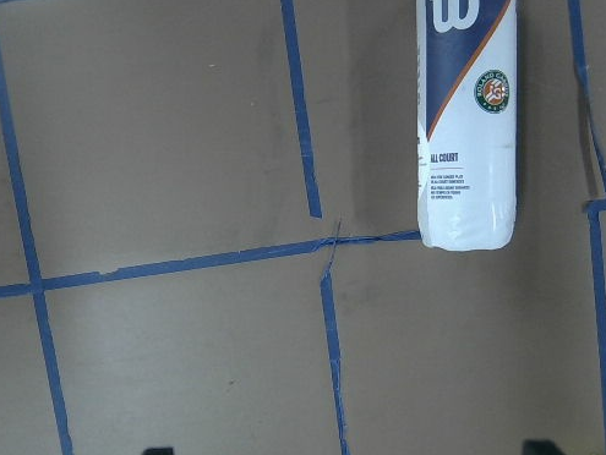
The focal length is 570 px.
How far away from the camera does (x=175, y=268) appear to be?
48.6 centimetres

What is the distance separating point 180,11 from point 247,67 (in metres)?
0.07

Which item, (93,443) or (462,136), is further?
(93,443)

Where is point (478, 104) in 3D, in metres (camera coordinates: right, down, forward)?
(0.126, -0.088, 0.413)

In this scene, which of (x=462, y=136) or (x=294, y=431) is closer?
(x=462, y=136)

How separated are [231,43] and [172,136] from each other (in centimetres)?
9.1

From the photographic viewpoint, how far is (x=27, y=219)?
1.571 feet

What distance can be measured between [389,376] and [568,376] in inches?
6.33

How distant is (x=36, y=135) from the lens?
47.4 centimetres

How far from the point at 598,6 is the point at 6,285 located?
1.806 feet

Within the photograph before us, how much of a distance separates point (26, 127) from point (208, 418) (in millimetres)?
292

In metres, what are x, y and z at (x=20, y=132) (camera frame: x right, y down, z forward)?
(-0.234, -0.078, 0.474)

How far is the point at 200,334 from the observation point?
49.1 cm

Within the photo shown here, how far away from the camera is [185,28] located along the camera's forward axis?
47.1 cm

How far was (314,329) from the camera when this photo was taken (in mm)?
494

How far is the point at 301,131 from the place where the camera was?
1.578 feet

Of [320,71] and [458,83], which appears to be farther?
[320,71]

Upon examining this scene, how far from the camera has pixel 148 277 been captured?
19.12 inches

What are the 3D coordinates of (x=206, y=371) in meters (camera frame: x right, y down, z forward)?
(-0.085, 0.126, 0.494)

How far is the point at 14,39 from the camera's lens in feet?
1.53

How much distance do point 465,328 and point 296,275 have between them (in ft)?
0.51
